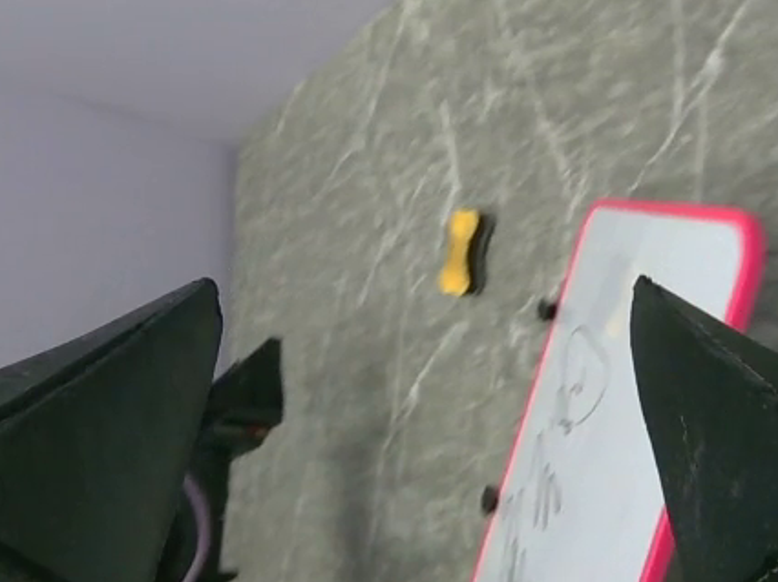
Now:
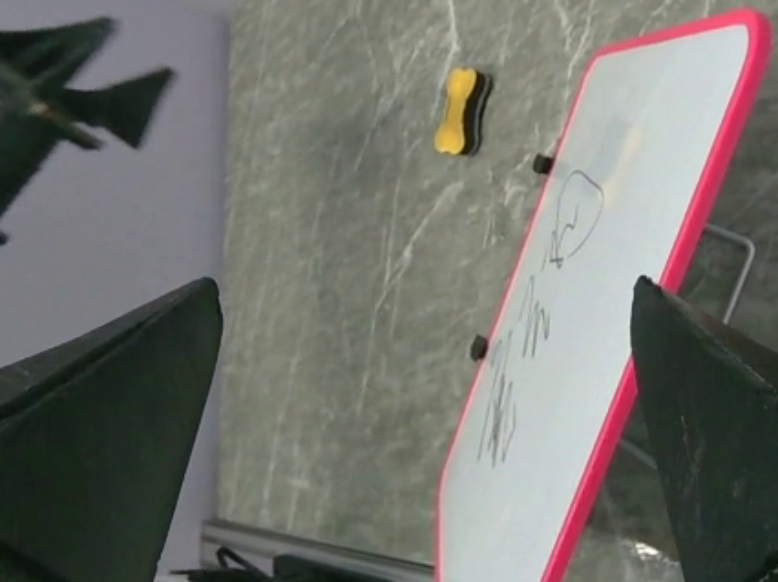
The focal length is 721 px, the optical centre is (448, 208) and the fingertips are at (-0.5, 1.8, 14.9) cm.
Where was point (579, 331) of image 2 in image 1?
[594, 509]
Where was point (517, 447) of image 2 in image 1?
out of view
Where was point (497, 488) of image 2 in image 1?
out of view
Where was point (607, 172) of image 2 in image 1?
[612, 332]
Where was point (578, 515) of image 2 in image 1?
out of view
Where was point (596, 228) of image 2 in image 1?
[604, 397]
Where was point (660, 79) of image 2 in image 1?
[658, 245]
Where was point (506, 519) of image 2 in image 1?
out of view
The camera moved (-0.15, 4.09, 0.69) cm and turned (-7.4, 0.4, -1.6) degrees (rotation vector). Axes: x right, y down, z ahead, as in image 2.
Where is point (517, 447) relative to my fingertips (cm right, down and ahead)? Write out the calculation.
Match in image 1: out of view, so can't triangulate
Depth ≈ 36.7 cm
Right of the camera ≈ 3.6 cm
Down from the camera ≈ 12.3 cm
From the fingertips = (right, down, depth) - fingertips = (3.6, 12.3, 36.7) - (-0.5, 1.8, 14.9) = (4.1, 10.5, 21.8) cm
Between the fingers? no
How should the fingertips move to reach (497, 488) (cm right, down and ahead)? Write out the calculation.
Match in image 1: out of view, so can't triangulate
Depth ≈ 38.1 cm
Right of the camera = (x - centre x) · depth / focal length = (497 - 448) · 38.1 / 721 = 2.6 cm
Down from the camera = (y - centre y) · depth / focal length = (488 - 208) · 38.1 / 721 = 14.8 cm
From the fingertips = (right, down, depth) - fingertips = (2.6, 14.8, 38.1) - (-0.5, 1.8, 14.9) = (3.1, 13.0, 23.2) cm
Between the fingers? no
